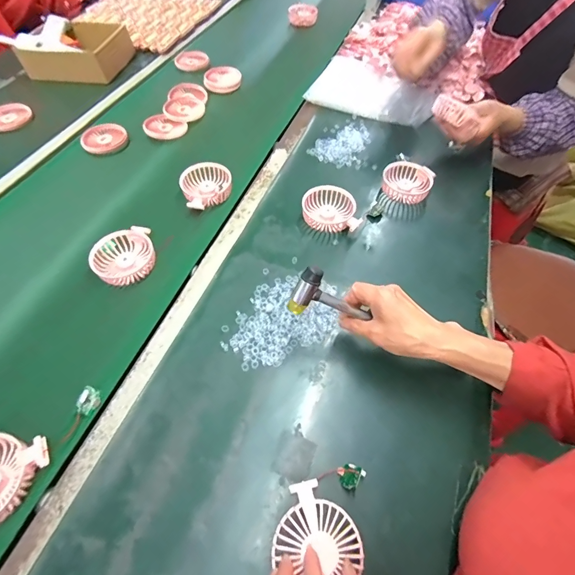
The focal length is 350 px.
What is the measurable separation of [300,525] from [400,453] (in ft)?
0.466

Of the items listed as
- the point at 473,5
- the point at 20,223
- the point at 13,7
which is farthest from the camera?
the point at 13,7

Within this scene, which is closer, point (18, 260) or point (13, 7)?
point (18, 260)

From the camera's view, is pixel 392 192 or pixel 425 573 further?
pixel 392 192

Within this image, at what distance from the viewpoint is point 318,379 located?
450 mm

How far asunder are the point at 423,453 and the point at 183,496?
27.1 centimetres

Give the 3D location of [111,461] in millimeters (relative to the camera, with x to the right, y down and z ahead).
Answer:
(-189, 188, 391)

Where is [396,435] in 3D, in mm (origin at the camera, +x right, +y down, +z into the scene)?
(131, 177, 420)

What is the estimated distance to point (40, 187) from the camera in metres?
0.676

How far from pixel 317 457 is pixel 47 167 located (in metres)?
0.711

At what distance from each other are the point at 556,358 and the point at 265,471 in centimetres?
33.5

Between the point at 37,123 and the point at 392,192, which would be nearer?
the point at 392,192

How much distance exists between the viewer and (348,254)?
568 mm

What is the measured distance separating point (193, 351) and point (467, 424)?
0.356 m

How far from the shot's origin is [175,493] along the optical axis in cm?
37.8

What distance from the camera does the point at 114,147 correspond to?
0.729 metres

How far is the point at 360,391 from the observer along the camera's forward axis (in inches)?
17.58

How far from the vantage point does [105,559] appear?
35.0cm

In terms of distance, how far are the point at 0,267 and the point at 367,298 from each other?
24.66 inches

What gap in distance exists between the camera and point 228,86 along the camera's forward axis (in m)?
0.832

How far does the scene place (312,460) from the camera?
1.313 feet

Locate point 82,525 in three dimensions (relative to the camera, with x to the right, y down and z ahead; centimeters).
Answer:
(-20.2, 23.6, 36.0)

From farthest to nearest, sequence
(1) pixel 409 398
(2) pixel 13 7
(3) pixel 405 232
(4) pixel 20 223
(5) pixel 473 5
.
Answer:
(2) pixel 13 7
(5) pixel 473 5
(4) pixel 20 223
(3) pixel 405 232
(1) pixel 409 398
